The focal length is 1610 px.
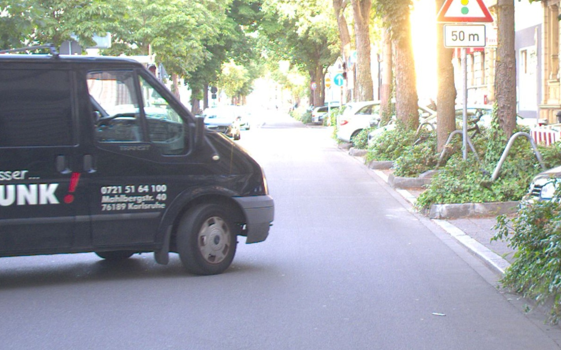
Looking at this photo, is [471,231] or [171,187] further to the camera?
[471,231]

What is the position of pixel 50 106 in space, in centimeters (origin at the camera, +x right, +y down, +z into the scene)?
(-190, -56, 1339)

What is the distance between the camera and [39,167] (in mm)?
13238

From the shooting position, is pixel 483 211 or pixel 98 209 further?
pixel 483 211

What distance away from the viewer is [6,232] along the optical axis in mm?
13192

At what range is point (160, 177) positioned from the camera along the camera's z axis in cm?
1384

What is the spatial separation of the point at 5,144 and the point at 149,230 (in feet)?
4.96

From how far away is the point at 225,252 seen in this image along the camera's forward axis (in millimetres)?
14217

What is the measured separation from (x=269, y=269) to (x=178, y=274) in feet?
3.17

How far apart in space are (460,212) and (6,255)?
8.77 meters

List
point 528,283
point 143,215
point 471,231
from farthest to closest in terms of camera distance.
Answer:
point 471,231 → point 143,215 → point 528,283

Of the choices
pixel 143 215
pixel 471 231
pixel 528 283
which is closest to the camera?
pixel 528 283

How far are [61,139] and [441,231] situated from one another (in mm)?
7162

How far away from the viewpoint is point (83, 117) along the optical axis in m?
13.4

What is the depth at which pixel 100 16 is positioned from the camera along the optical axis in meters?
41.6

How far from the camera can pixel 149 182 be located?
13.8m

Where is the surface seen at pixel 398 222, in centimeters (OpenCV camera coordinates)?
(153, 61, 2088)

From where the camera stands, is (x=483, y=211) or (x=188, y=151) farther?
(x=483, y=211)

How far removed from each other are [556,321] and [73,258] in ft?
13.8

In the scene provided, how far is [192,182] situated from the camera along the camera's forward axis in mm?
14068

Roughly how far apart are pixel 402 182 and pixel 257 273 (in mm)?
15136

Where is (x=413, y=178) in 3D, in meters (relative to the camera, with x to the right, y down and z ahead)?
(2.36, 0.05, 28.59)

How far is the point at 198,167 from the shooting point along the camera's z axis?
14054 millimetres
